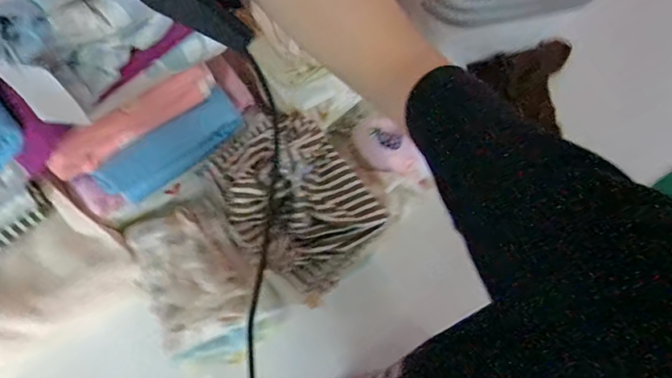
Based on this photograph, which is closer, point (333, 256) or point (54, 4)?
point (54, 4)

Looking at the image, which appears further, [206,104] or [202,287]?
[206,104]

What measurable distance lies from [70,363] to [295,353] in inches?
9.36

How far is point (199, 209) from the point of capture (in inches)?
21.46

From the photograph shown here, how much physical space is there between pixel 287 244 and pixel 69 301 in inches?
9.93

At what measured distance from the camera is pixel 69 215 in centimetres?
54.0

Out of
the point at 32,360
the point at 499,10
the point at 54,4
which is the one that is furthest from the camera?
the point at 499,10

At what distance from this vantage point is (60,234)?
1.792ft

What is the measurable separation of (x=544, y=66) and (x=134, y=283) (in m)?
0.61

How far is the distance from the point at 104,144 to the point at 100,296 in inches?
6.59

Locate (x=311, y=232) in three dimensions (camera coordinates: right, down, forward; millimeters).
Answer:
(-25, 45, 475)

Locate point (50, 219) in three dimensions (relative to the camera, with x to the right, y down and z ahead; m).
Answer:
(-0.336, 0.036, 0.548)

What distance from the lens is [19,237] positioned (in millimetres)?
544

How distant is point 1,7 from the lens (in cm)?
33.0

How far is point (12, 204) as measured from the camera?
494 millimetres

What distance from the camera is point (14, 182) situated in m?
0.47

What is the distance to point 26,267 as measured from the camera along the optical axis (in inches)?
20.92

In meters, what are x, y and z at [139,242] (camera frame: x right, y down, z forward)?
(-0.225, 0.061, 0.533)

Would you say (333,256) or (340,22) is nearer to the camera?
(340,22)

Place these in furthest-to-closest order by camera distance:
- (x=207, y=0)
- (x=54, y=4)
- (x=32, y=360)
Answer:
(x=32, y=360), (x=54, y=4), (x=207, y=0)

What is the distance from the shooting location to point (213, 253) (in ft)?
1.65

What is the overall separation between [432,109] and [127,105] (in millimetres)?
359

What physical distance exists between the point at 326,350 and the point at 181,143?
0.29 metres
